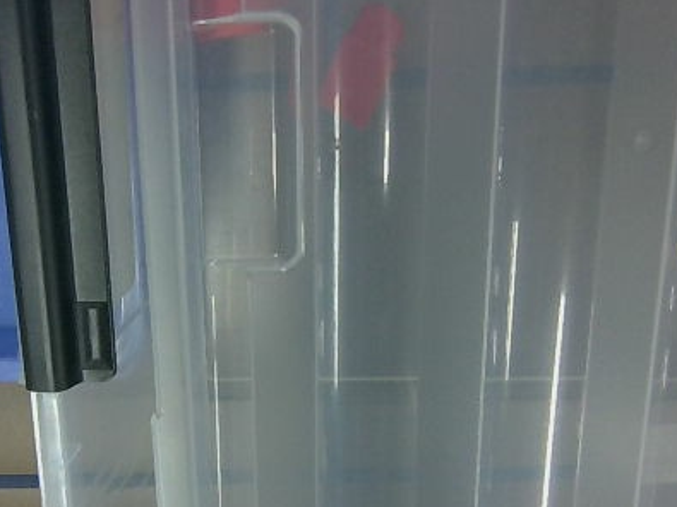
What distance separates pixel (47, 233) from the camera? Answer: 26.5 centimetres.
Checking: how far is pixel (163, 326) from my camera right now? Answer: 28.6 centimetres, roughly.
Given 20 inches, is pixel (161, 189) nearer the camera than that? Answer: Yes
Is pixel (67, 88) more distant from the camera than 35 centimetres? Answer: No
